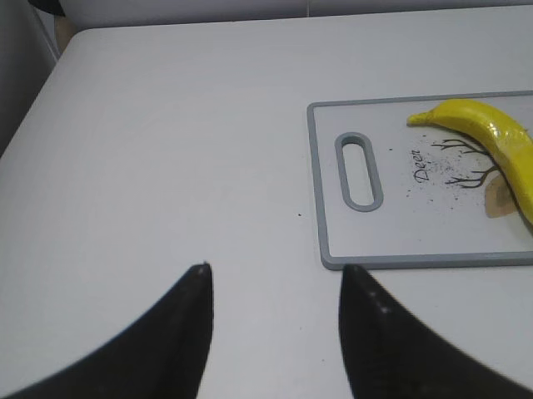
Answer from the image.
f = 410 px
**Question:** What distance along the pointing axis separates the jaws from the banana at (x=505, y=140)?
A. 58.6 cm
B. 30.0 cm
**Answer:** B. 30.0 cm

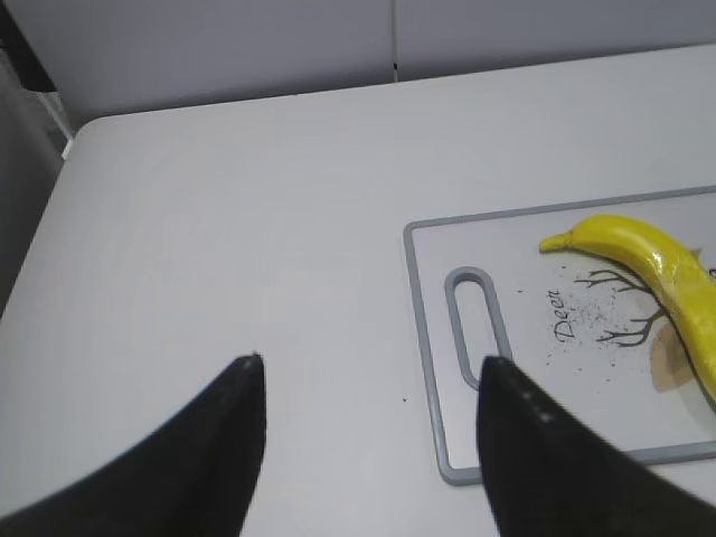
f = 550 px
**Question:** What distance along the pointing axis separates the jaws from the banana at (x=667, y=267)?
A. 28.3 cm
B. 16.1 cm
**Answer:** A. 28.3 cm

